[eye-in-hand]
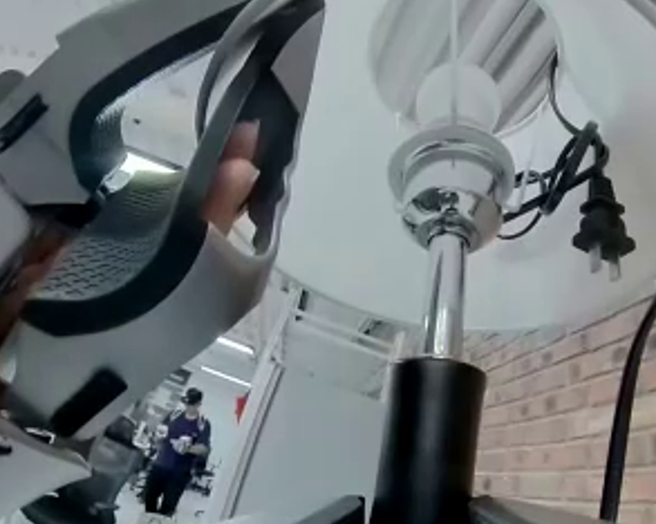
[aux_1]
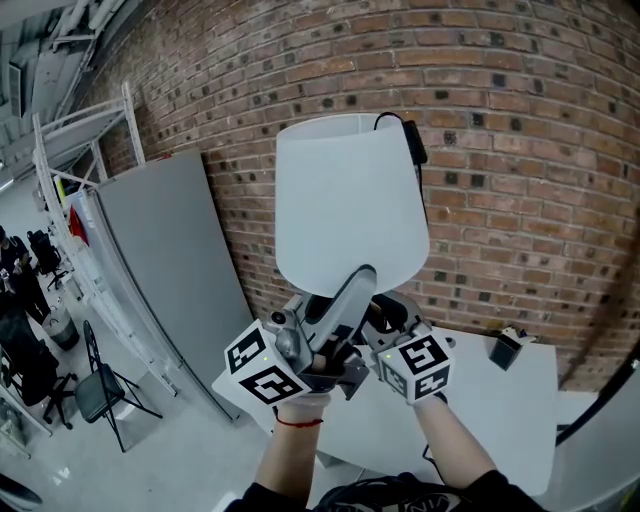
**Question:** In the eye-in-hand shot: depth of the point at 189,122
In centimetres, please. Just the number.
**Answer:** 210.9

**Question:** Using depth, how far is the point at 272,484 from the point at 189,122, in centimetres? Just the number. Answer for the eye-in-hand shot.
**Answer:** 208.7

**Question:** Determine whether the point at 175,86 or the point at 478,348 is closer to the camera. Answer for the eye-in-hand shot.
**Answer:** point at 478,348

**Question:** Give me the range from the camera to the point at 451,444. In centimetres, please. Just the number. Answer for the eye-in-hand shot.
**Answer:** 8.5

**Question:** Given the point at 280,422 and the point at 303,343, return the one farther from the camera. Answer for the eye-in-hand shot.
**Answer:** point at 303,343

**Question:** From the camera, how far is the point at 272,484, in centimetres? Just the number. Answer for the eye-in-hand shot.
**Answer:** 74.0

